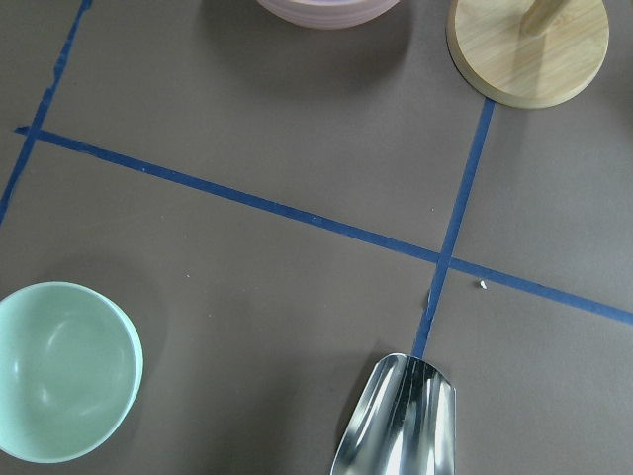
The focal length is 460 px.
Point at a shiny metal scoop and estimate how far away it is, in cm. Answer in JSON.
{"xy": [401, 429], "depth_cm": 37.4}
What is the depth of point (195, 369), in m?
0.40
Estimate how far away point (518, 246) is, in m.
0.41
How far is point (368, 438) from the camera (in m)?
0.37
